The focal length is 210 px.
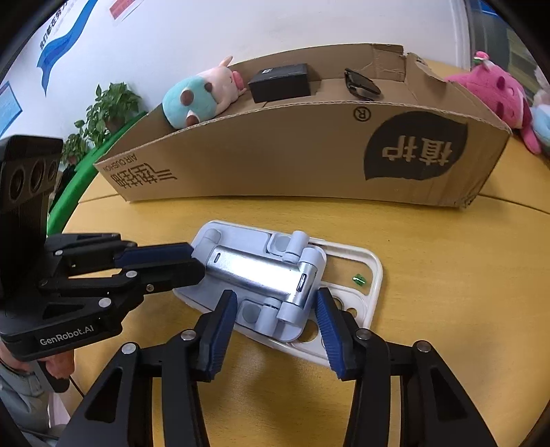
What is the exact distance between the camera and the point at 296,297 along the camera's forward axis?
105mm

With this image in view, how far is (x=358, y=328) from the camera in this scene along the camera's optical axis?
0.08 m

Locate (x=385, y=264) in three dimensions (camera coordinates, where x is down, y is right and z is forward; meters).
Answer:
(0.017, 0.072, 0.125)

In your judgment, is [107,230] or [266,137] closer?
[266,137]

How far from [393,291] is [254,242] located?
0.316 feet

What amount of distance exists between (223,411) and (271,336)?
0.07 m

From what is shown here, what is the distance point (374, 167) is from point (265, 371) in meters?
0.14

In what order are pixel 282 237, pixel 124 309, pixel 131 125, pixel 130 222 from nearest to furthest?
1. pixel 124 309
2. pixel 282 237
3. pixel 130 222
4. pixel 131 125

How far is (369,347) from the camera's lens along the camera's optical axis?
0.216 feet

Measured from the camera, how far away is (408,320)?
10.1 centimetres

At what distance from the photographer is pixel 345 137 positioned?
0.347 ft

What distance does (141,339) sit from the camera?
143mm

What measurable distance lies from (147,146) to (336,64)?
366 mm

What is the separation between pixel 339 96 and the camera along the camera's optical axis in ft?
0.85

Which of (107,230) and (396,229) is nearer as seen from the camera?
(396,229)

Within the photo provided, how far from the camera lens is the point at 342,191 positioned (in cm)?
14.9

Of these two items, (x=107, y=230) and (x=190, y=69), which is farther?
(x=190, y=69)

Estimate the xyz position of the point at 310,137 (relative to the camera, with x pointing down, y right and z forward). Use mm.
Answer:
(-59, 21, 113)

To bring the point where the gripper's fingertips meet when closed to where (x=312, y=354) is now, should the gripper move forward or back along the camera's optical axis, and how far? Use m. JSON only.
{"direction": "back", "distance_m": 0.022}

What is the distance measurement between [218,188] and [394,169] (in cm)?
14.7

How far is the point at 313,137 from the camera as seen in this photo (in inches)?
4.42

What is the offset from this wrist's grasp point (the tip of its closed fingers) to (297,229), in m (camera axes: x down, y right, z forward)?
(-0.043, 0.016, 0.029)

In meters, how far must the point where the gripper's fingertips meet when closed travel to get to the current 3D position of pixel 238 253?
0.04

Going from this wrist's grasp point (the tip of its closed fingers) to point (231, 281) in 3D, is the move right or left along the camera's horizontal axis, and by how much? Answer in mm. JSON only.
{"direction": "left", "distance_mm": 28}

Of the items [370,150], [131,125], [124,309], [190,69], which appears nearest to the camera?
[124,309]

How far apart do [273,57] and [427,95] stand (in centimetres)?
30.1

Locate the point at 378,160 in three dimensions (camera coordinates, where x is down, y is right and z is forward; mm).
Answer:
(-48, 64, 113)
